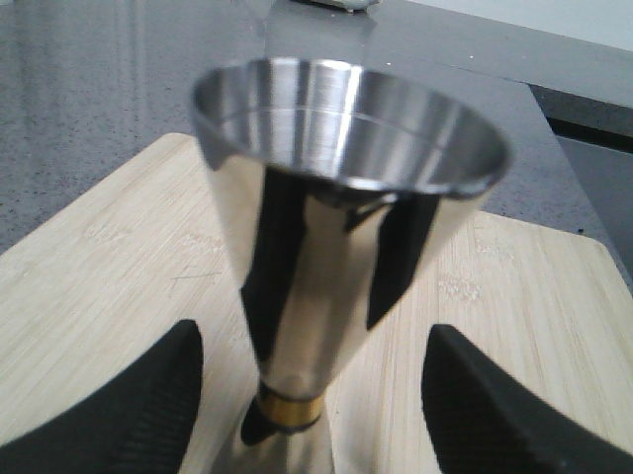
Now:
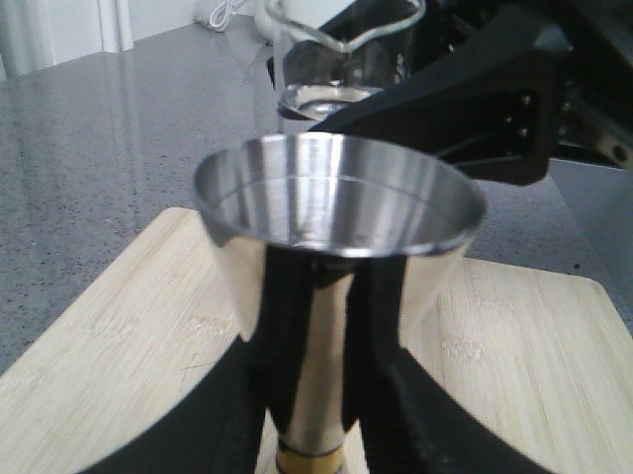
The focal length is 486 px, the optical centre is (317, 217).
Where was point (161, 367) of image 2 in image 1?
[151, 275]
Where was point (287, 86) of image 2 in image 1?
moved
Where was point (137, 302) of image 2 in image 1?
[131, 214]
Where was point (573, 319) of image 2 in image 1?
[573, 273]
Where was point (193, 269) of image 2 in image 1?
[190, 190]
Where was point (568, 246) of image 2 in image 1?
[573, 212]
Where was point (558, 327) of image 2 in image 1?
[558, 279]
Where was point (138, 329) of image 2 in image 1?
[131, 238]
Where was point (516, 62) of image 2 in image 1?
out of view
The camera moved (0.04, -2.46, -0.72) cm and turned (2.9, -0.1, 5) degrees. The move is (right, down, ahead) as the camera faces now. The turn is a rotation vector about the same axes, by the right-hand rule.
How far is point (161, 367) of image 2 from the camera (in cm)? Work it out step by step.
In image 1: (151, 275)
Lens distortion: small
Without the rotation = (151, 275) rotated by (-2.9, 0.1, -5) degrees = (157, 314)
Shift in y = 314 - 367 = -53 px
Pixels from centre = 314 - 217 = 97 px
Depth = (focal length × move down - pixels from centre × move ahead) / shift = (486 × (-2.46) - 97 × (-0.72)) / (-53) = (-1195.56 - (-69.84)) / (-53) = -1125.72 / (-53) = 21.2 cm
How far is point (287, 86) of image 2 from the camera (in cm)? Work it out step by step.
In image 1: it moved, so can't triangulate
Depth by eye ≈ 15.0 cm
